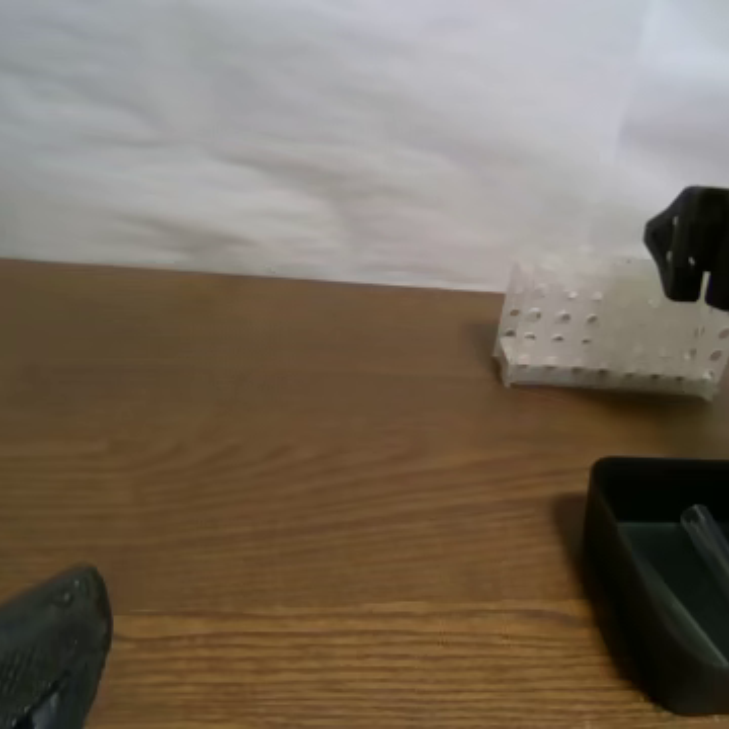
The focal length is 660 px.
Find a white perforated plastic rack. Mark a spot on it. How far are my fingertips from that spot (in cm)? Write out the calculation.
Where the fingertips would meet: at (424, 609), depth ≈ 9.6 cm
White perforated plastic rack: at (596, 333), depth ≈ 49.0 cm
Ahead = object depth − fingertip depth = 49.0 − 9.6 = 39.4 cm
Right of the fingertips ≈ 12.9 cm
Down from the fingertips ≈ -6.1 cm
Total distance = √(ahead² + right² + down²) = √(39.4² + 12.9² + (-6.1)²) = 41.9 cm
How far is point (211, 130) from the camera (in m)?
0.557
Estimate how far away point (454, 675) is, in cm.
28.8
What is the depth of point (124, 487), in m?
0.363
